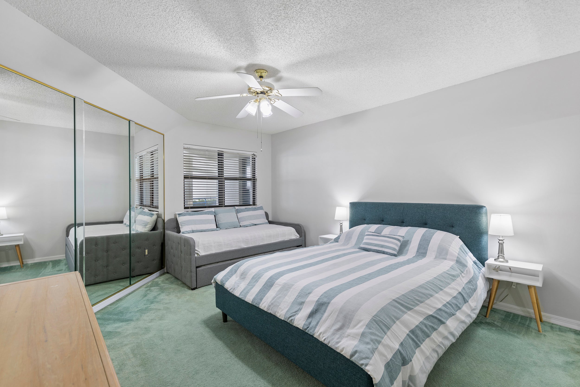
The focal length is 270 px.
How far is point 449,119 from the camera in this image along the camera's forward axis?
10.3ft

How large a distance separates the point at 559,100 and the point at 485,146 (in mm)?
661

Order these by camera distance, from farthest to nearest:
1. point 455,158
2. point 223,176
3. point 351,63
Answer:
1. point 223,176
2. point 455,158
3. point 351,63

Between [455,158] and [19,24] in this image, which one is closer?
[19,24]

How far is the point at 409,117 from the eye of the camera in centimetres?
347

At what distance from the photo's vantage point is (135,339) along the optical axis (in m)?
2.25

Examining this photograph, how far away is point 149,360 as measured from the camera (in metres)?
1.99

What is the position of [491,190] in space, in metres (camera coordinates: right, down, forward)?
(2.15, -0.03, 2.86)

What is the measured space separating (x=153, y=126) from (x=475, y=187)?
4.22 m

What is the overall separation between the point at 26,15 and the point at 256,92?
164 cm

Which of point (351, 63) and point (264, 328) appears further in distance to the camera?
point (351, 63)

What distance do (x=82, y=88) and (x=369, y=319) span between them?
3.07 metres

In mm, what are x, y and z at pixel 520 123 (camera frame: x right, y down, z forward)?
(2294, -691, 2654)

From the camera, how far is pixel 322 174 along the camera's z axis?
4.59m

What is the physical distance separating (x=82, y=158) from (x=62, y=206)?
504 millimetres

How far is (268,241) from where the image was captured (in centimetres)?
424

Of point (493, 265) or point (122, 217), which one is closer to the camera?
point (493, 265)

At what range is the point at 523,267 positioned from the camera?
2.42 meters

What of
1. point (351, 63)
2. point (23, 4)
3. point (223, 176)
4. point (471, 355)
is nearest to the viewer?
point (23, 4)

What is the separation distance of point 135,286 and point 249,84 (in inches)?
114

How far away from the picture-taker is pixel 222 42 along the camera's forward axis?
2090 mm

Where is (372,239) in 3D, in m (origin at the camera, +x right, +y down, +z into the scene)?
(0.93, 0.51, 3.01)

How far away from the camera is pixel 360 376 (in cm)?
136
